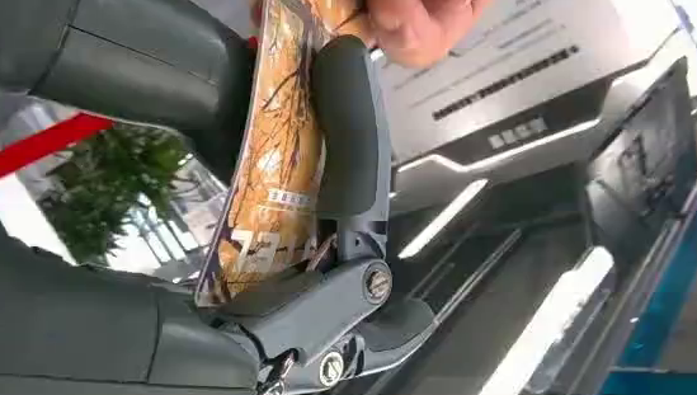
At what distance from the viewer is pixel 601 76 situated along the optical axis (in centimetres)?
535.8

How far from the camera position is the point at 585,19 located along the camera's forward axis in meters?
5.182

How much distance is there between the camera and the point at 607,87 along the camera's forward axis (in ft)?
17.579

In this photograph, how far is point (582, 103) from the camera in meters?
5.596

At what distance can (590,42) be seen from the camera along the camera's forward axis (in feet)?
17.239

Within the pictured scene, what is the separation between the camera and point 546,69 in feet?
18.459
